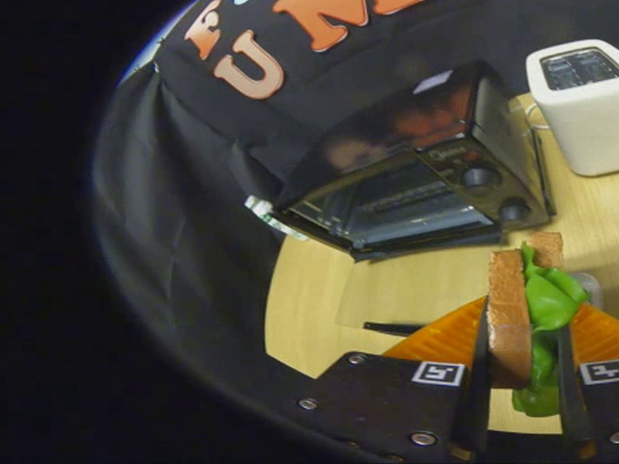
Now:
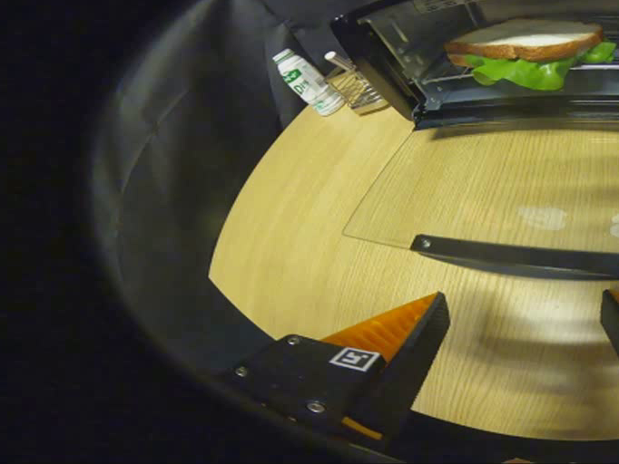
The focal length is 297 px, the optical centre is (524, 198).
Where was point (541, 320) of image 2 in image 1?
hidden
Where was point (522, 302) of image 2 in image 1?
hidden
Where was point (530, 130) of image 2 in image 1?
[412, 257]
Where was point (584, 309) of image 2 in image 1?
hidden
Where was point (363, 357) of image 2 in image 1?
on the gripper
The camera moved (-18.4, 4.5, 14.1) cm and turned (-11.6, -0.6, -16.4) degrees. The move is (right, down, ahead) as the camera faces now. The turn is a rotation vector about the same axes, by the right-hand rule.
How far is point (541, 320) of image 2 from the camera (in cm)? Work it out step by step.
In image 1: hidden, so can't triangulate
Estimated depth: about 18.8 cm
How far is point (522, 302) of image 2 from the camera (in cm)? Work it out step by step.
In image 1: hidden, so can't triangulate
Estimated depth: about 19.9 cm
